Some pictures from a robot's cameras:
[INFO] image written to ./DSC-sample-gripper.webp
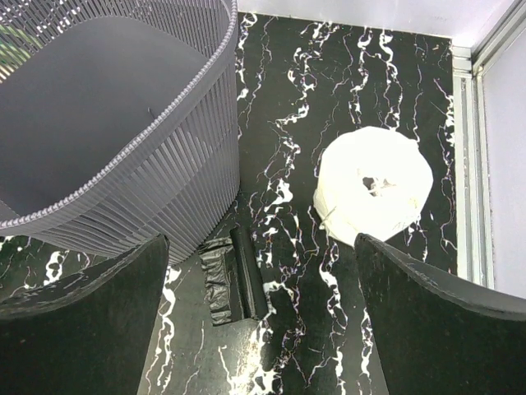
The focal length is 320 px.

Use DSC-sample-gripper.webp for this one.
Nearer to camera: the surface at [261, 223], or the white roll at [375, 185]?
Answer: The white roll at [375, 185]
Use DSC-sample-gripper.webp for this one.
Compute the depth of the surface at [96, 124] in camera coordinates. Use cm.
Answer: 43.0 centimetres
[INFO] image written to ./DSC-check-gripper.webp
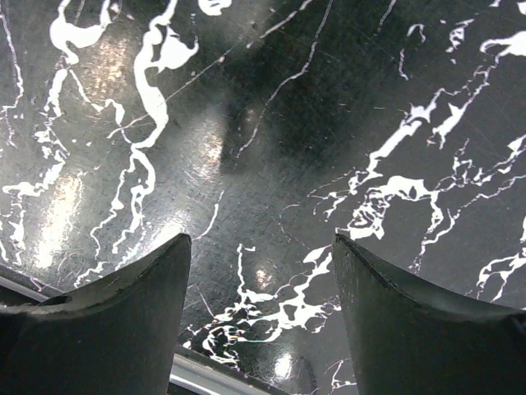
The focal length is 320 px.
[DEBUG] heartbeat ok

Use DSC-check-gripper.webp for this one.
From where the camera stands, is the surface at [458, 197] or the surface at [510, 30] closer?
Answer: The surface at [510, 30]
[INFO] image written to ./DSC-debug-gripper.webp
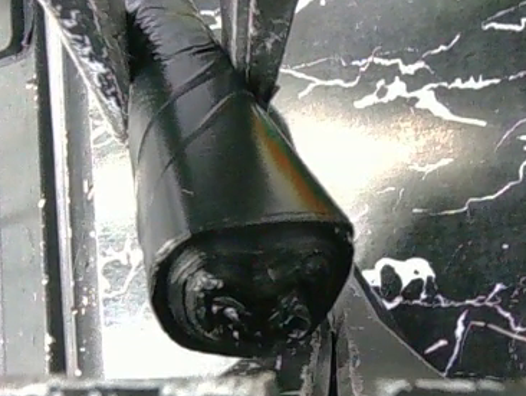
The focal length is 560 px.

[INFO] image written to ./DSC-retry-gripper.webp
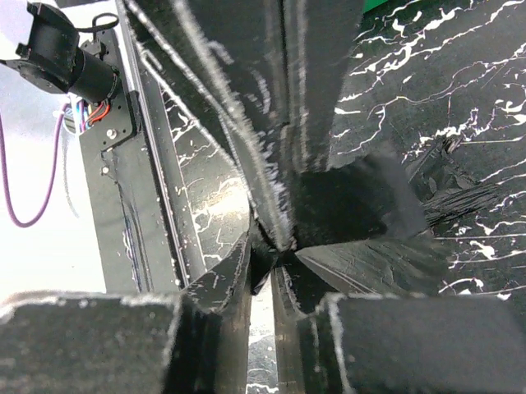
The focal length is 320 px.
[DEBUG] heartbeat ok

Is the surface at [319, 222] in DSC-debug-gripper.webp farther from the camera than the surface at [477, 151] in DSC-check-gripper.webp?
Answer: No
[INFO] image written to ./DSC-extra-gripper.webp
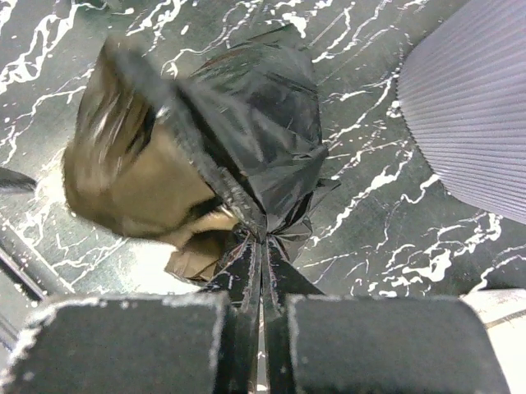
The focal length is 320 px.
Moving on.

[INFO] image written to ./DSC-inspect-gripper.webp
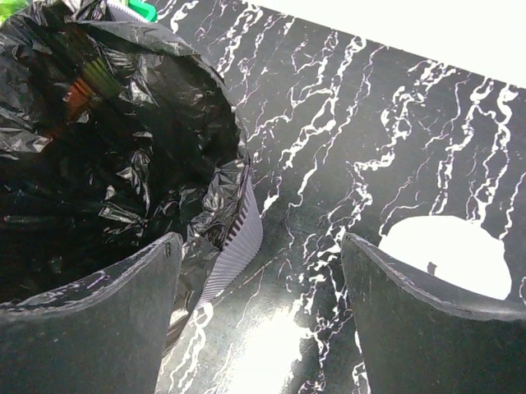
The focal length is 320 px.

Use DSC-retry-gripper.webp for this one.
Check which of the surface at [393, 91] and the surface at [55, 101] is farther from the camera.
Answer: The surface at [55, 101]
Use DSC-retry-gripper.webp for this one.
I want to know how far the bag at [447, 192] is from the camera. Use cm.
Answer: 30.6 centimetres
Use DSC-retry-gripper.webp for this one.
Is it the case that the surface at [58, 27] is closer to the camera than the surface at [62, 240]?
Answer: Yes
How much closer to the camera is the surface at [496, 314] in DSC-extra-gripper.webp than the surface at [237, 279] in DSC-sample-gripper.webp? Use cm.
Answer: 41.4 centimetres
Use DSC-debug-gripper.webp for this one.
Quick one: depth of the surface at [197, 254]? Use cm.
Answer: 7.1 centimetres
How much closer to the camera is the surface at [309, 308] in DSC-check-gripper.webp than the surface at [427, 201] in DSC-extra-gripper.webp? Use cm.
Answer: 13.6 centimetres
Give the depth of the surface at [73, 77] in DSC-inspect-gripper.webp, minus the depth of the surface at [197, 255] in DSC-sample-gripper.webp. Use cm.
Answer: -16.0 centimetres
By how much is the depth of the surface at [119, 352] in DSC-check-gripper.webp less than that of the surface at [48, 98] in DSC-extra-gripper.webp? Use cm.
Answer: 26.7 centimetres
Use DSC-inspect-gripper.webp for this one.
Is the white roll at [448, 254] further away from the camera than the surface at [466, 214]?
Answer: No
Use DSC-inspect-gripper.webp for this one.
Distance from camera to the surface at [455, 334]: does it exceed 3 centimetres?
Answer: Yes
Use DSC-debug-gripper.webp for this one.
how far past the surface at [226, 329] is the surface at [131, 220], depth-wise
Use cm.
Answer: 26.6 centimetres
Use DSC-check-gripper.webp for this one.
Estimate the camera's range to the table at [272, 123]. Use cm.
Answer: 16.4 centimetres
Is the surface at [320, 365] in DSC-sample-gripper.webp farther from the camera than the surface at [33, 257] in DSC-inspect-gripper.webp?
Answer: Yes
